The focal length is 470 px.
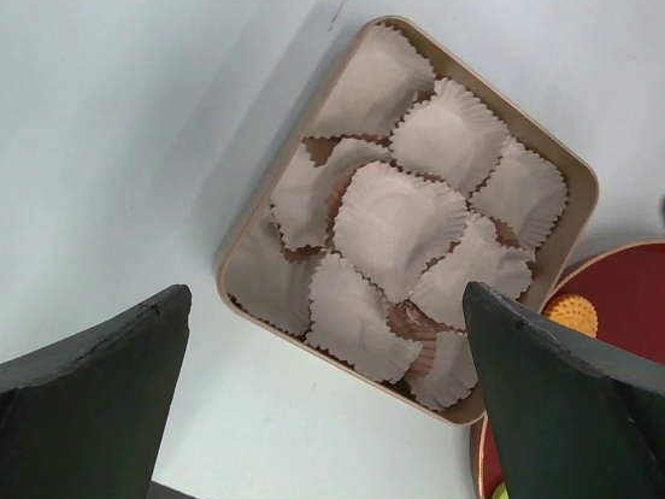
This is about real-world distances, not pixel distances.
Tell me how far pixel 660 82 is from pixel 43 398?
0.46 m

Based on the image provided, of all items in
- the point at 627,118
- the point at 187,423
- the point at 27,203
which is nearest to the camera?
the point at 27,203

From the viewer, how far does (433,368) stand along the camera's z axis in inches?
12.39

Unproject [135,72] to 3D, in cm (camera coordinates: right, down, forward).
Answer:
(-11.4, -10.3, 26.9)

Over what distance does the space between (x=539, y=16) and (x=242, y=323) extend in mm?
303

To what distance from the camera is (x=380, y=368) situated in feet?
0.98

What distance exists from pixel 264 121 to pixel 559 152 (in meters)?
0.19

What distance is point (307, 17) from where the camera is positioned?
0.29 metres

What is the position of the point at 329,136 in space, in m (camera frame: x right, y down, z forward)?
(-0.002, -0.070, 0.292)

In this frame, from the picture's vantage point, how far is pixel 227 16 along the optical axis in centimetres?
28.0

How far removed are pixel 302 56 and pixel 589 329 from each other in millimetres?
288

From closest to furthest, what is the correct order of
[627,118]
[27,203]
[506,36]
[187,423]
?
[27,203] → [187,423] → [506,36] → [627,118]

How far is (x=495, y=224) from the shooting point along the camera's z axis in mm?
307

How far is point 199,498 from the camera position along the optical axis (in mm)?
303

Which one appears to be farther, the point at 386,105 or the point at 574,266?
the point at 574,266

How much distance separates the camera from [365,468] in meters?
0.33

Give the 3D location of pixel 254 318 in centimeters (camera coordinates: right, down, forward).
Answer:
(-4.0, 3.6, 24.5)

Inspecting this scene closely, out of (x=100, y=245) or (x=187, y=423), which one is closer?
(x=100, y=245)

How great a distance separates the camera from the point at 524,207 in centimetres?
34.1

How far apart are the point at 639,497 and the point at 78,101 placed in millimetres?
296

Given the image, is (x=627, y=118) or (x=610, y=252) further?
(x=627, y=118)

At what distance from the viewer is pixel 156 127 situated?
0.28 m

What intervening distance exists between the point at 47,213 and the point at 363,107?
0.20 m
